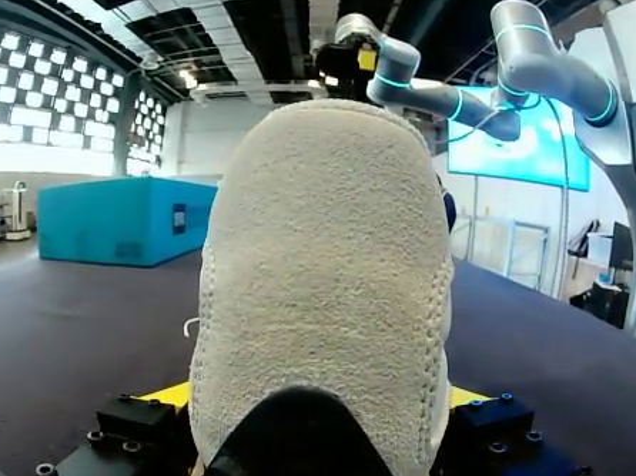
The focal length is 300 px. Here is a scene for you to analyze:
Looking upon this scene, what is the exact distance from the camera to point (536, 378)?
0.517ft

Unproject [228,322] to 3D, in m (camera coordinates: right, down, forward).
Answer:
(-0.020, 0.019, 0.063)

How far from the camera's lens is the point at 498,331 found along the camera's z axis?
0.25 meters

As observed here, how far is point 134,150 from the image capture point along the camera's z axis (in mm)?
6357

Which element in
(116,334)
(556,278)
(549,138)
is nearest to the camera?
(116,334)

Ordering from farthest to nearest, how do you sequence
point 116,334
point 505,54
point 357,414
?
point 505,54, point 116,334, point 357,414

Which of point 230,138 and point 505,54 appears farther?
point 230,138

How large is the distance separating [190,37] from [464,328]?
696.0 cm

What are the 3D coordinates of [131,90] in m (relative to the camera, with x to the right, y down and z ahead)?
(-4.565, -3.804, 5.814)

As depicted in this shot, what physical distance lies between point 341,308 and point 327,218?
1.9 centimetres

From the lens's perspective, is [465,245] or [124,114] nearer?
[465,245]

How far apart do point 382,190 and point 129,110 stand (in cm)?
813.9

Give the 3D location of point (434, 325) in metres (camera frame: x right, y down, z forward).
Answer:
(0.026, 0.019, 0.062)

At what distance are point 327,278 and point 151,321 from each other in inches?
8.97

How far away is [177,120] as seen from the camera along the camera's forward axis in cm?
703.6

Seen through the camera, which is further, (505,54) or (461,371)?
(505,54)

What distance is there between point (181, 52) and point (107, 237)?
23.253 ft

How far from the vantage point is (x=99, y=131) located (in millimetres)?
5139

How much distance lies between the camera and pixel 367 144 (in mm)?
70

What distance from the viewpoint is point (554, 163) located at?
1.46 meters

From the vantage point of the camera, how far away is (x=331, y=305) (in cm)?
6.0

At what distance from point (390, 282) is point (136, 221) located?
1.476 feet

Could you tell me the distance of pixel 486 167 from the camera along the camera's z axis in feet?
5.66
